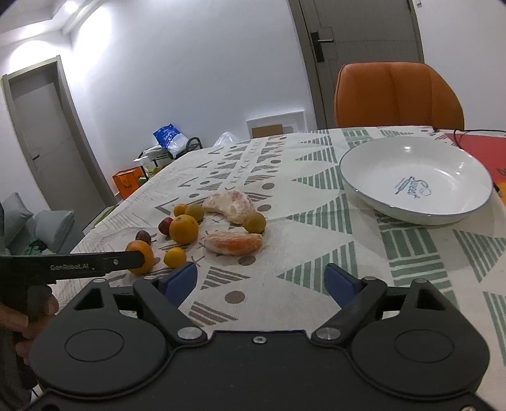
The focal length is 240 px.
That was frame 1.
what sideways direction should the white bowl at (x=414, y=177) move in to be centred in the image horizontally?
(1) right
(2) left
2
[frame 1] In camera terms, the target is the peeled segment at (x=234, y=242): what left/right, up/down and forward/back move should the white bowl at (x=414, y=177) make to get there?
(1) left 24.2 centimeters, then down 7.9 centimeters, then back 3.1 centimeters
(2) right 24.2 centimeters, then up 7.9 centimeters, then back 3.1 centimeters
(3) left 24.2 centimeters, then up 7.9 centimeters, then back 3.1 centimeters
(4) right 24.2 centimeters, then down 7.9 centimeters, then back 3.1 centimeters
1
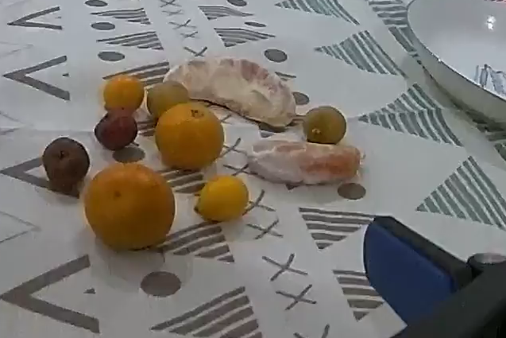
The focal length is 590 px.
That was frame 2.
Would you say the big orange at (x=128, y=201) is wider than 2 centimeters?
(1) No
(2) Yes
2
